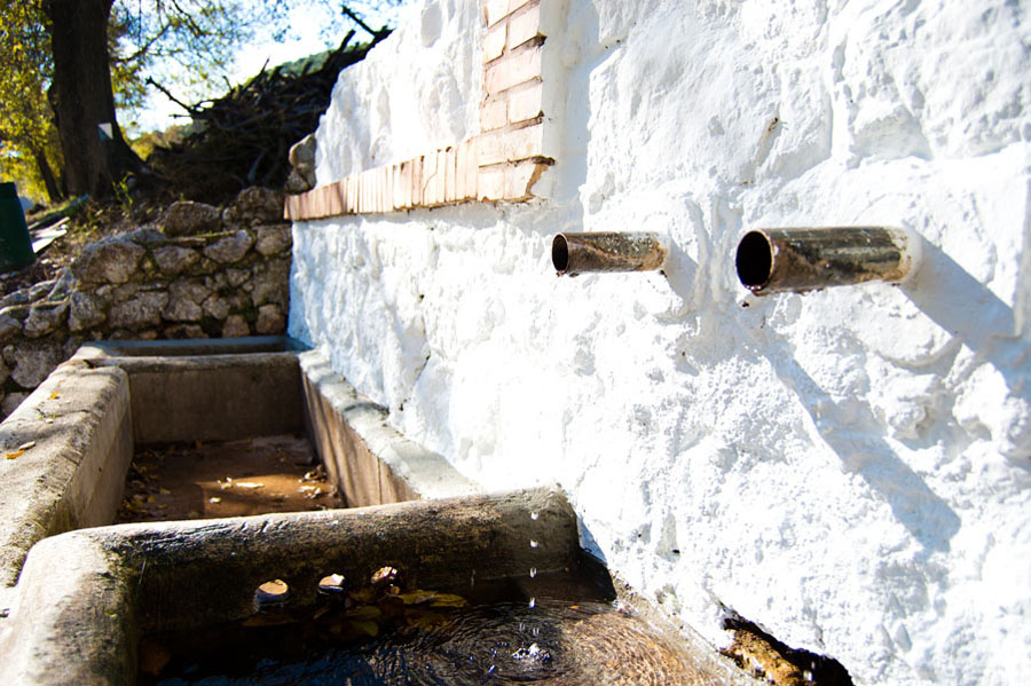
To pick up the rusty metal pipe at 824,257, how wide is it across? about 2.1 in
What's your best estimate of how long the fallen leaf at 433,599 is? about 3.5 in
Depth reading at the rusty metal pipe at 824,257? about 36.2 in
